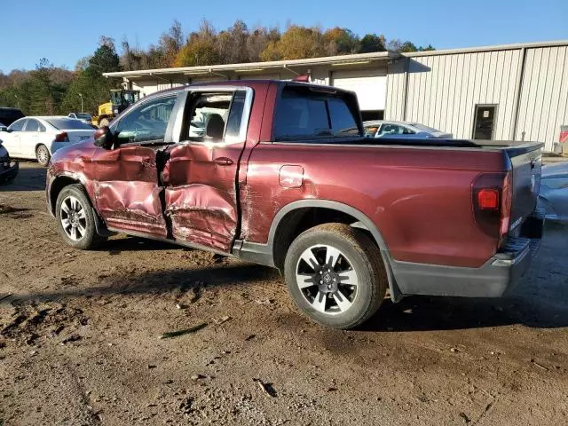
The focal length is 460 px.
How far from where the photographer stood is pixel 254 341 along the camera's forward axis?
3.46 m

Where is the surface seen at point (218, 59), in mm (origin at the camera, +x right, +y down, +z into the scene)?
(-9678, -22845, 68375)

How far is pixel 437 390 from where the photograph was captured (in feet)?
9.23

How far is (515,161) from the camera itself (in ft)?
10.0

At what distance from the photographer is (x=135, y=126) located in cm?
498

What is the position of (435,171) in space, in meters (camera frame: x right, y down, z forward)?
(0.98, -0.27, 2.99)

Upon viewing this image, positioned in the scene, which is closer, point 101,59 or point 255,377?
point 255,377

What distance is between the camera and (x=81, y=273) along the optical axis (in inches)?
191

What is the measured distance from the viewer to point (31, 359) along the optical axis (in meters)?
3.16

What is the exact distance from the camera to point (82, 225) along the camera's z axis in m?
5.61

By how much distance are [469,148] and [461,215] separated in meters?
0.45

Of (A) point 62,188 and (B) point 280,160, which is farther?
(A) point 62,188

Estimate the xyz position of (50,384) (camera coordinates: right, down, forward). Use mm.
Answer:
(-1459, 1071, 2875)

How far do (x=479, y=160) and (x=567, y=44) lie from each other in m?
19.9

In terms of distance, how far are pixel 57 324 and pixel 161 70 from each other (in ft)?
94.8

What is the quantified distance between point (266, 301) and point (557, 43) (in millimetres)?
19905

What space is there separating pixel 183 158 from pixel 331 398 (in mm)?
2557

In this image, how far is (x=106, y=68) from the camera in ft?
232

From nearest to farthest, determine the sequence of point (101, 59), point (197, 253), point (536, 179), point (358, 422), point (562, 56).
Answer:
1. point (358, 422)
2. point (536, 179)
3. point (197, 253)
4. point (562, 56)
5. point (101, 59)

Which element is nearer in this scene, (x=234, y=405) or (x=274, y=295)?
(x=234, y=405)

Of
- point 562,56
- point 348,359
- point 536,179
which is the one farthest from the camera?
point 562,56

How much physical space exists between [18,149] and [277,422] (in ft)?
51.5

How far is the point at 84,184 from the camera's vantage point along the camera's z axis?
211 inches
